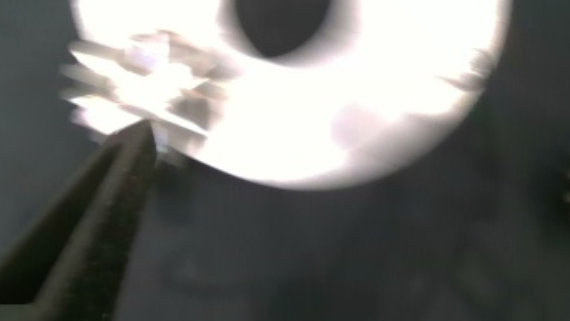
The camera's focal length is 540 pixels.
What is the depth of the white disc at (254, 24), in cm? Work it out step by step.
Actual span ≈ 15.0 cm
Opposite edges: (77, 24), (504, 24)
Span in the image = 504 − 77 = 427 px
Distance = focal length × actual span / span in the image = 540 × 15.0 / 427 = 19.0 cm
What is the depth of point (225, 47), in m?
0.186
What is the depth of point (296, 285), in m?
0.216
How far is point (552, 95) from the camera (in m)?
0.196
